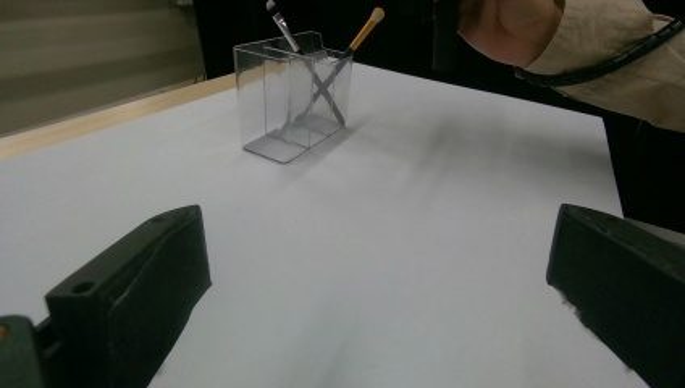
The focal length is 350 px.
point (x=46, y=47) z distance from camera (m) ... 1.19
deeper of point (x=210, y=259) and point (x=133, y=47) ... point (x=133, y=47)
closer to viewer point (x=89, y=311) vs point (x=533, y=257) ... point (x=89, y=311)
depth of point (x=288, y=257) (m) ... 0.24
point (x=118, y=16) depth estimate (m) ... 1.34
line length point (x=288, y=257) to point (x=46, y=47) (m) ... 1.47
